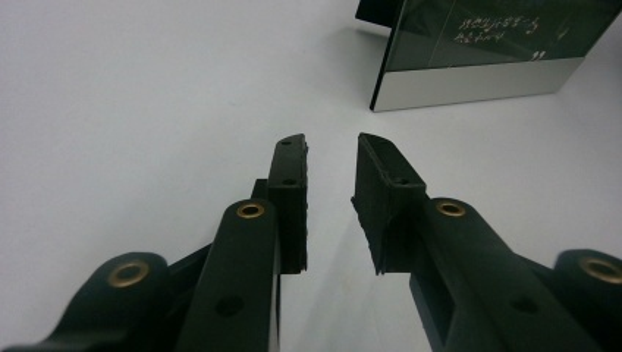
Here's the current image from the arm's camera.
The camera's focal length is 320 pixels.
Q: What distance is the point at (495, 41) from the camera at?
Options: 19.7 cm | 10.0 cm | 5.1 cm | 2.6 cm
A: 19.7 cm
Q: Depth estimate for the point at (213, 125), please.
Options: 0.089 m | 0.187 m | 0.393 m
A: 0.187 m
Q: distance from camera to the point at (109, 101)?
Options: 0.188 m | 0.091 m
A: 0.188 m
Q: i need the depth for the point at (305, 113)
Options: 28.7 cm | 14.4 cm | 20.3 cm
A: 20.3 cm
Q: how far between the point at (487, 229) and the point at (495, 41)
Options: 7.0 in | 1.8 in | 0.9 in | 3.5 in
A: 7.0 in
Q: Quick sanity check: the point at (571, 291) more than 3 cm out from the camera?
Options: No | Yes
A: Yes
